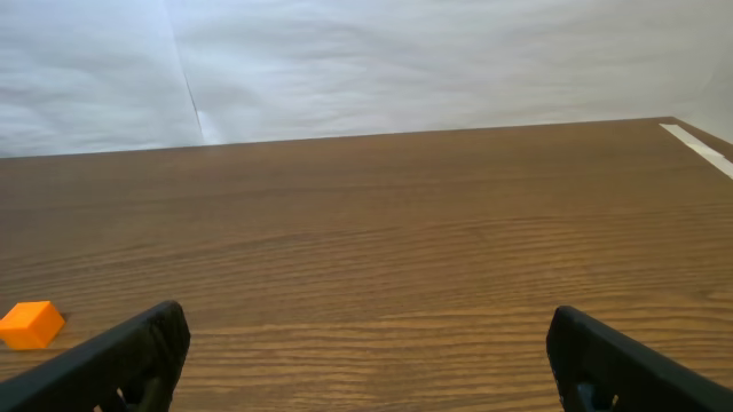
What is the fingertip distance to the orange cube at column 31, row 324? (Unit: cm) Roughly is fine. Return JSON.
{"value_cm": 33}
